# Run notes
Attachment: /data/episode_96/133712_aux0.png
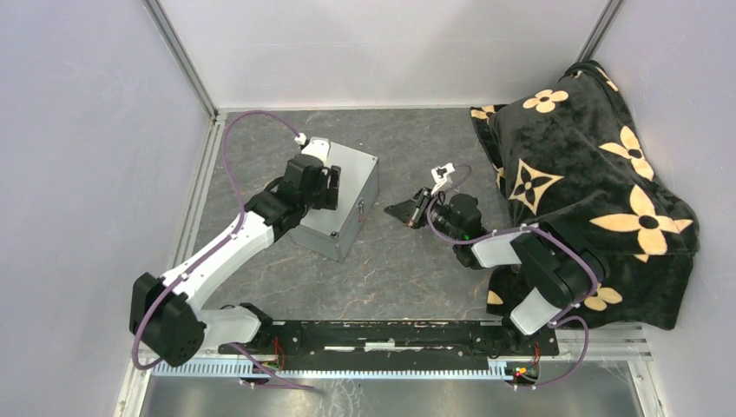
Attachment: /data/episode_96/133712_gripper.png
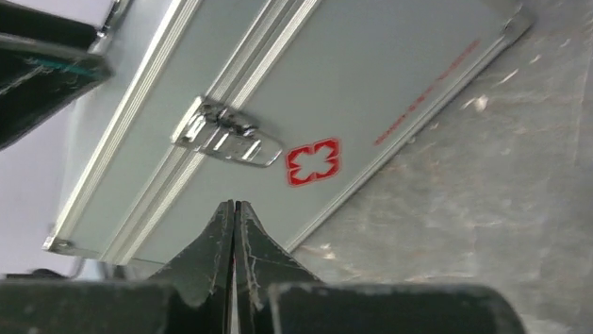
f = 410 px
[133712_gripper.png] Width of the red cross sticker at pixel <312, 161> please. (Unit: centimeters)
3.2 centimetres
